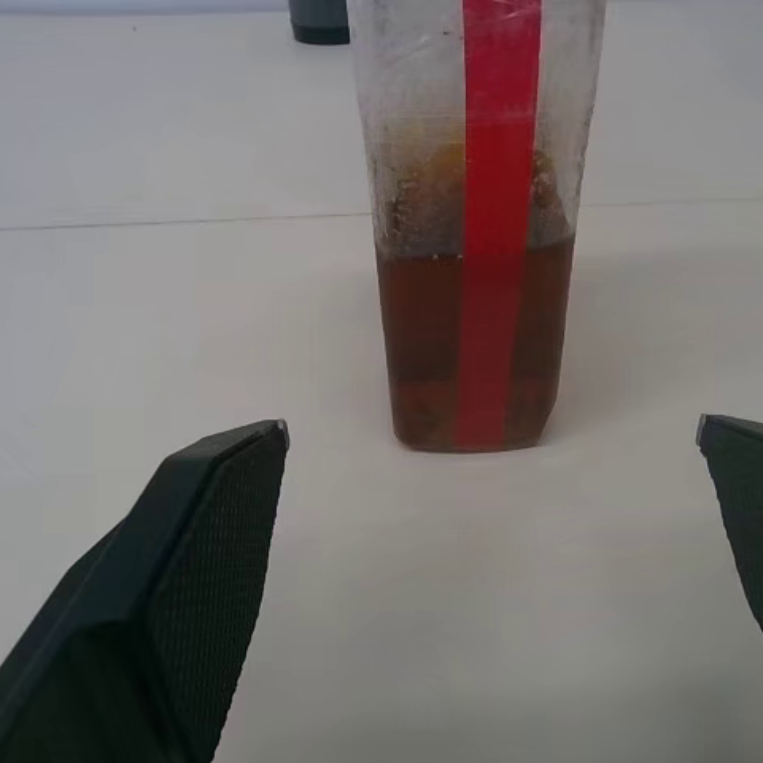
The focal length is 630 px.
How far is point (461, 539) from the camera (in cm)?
14.1
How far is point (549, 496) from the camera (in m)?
0.15
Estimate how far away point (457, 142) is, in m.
0.12
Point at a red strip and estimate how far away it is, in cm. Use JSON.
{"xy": [501, 27], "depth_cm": 10.7}
